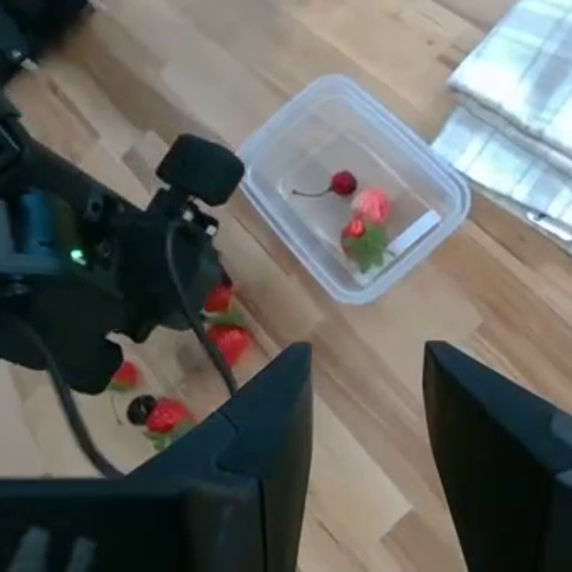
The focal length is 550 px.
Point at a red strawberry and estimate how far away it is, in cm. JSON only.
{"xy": [168, 415], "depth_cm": 42.3}
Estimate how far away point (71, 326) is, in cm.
26.0
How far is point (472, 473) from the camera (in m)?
0.079
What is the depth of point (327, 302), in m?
0.436
